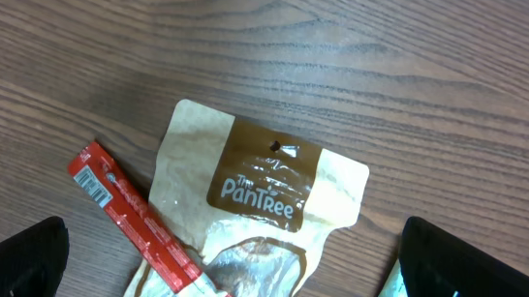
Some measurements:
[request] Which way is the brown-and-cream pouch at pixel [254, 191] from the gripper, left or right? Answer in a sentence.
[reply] In this image, the brown-and-cream pouch at pixel [254, 191] sits on the gripper's right.
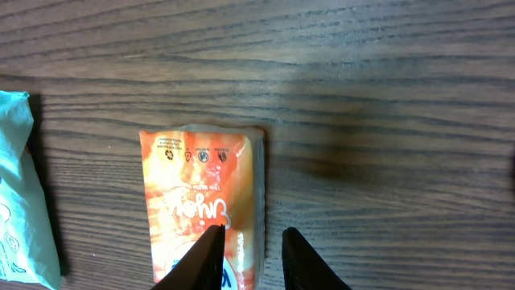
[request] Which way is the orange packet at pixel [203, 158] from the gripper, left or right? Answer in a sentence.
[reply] In this image, the orange packet at pixel [203, 158] sits on the gripper's left.
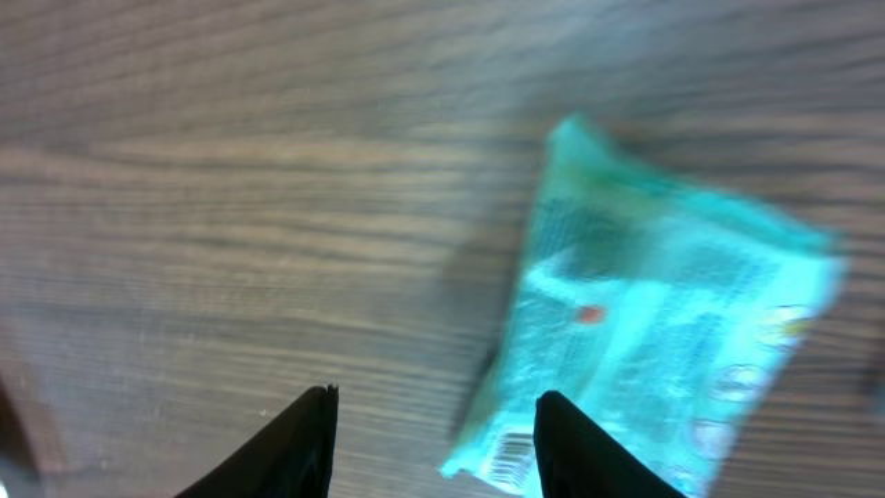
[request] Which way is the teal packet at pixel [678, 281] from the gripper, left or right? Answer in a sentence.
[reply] In this image, the teal packet at pixel [678, 281] sits on the gripper's right.
